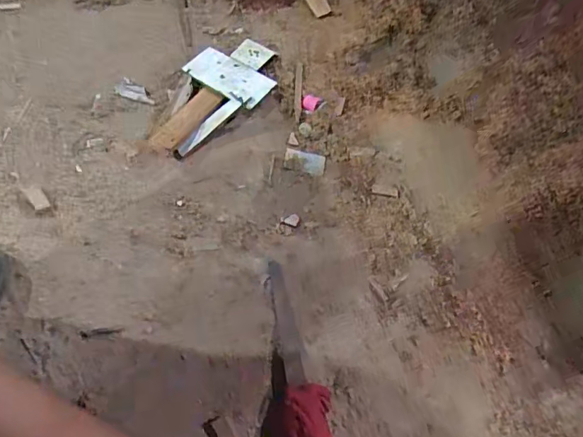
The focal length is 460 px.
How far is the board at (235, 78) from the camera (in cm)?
66.6
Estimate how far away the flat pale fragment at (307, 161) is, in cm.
64.3
